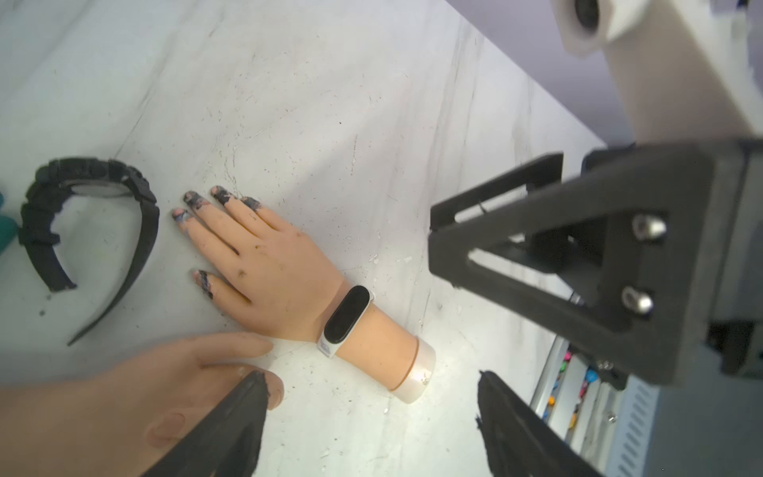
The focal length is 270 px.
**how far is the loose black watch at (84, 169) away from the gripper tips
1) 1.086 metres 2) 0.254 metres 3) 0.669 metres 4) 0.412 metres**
2

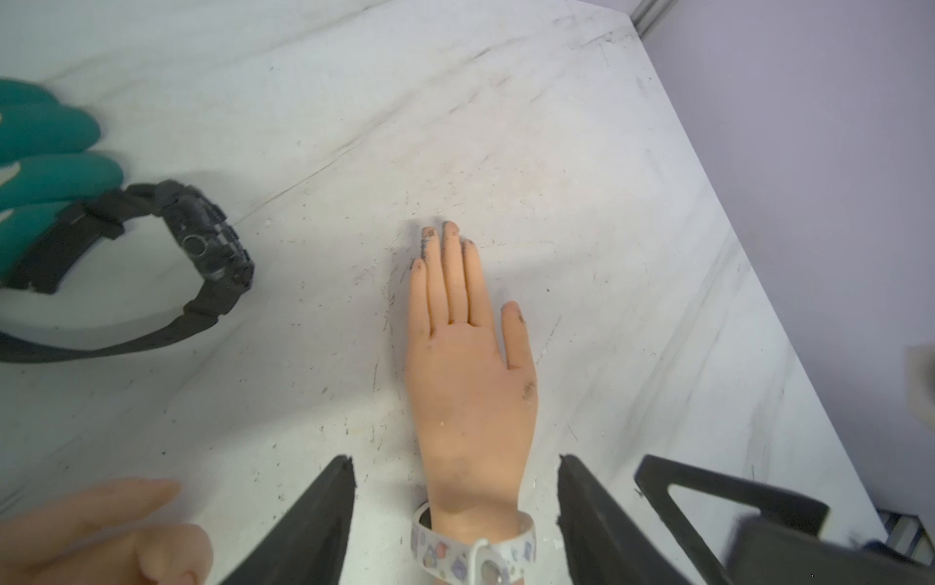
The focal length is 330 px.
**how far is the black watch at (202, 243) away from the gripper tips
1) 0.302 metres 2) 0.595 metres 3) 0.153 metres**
3

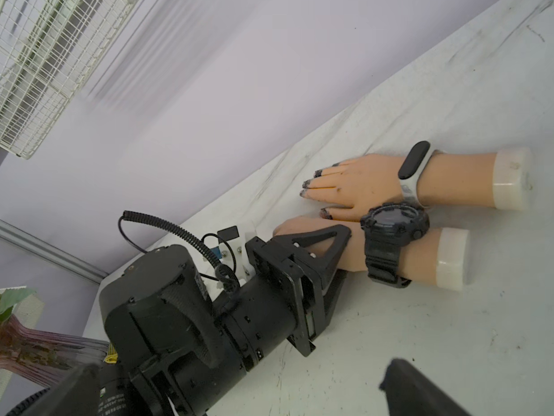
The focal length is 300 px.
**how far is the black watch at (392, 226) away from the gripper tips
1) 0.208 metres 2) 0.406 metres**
1

